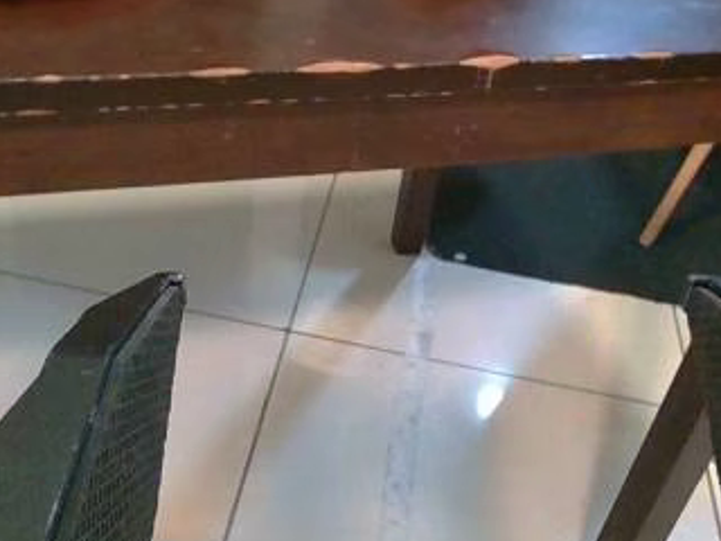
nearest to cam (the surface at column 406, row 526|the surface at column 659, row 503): surface at column 659, row 503
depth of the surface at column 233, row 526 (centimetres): 102.6
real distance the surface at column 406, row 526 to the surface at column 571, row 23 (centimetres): 70.0
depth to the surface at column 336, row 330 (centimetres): 126.8
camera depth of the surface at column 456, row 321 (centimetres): 131.0
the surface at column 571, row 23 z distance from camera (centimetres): 49.9
